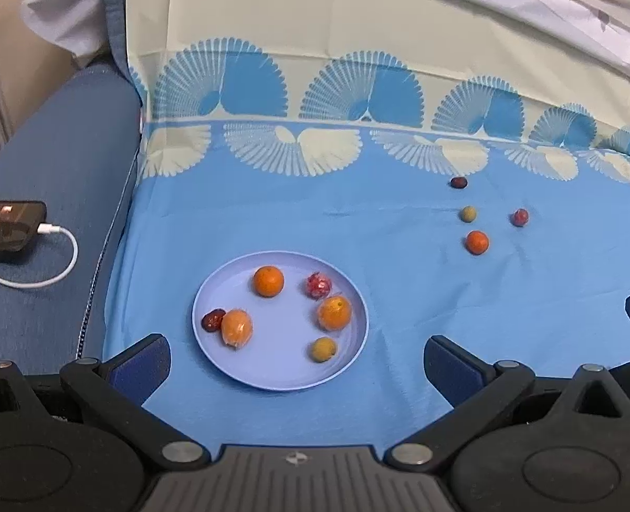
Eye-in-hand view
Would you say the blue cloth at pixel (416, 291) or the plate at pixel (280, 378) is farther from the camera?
The blue cloth.
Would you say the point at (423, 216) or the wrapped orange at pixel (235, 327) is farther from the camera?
The point at (423, 216).
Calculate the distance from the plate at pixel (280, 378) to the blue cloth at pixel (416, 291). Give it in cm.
Roughly 22.0 centimeters.
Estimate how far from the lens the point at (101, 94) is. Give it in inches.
Roughly 22.0 inches.
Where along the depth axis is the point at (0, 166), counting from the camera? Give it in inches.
Roughly 14.4 inches.
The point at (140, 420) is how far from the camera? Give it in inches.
Roughly 2.7 inches.
